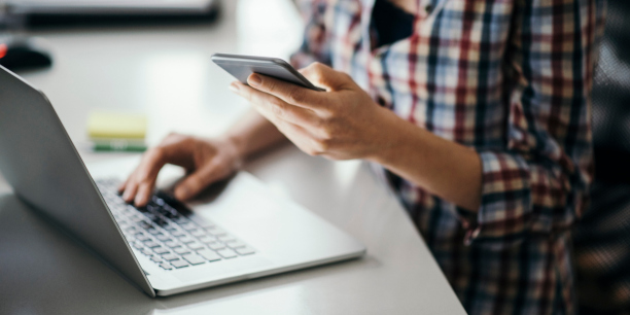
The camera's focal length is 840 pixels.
[INFO] depth to the smartphone: 898 millimeters.
